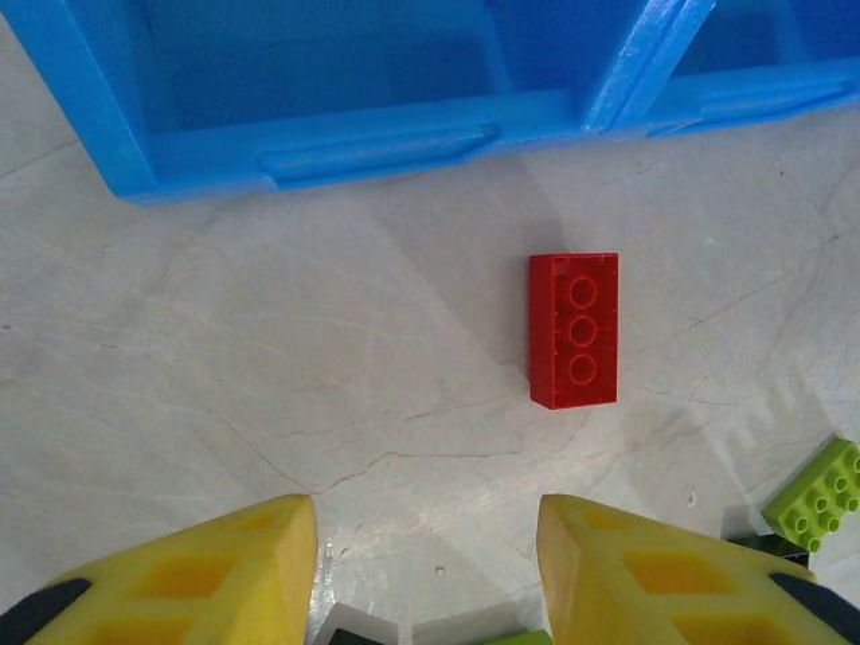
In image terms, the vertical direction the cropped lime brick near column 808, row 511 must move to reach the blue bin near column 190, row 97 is up.
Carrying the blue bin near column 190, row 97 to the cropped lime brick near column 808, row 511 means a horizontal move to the right in the frame.
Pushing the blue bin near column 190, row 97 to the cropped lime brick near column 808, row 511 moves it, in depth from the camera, farther
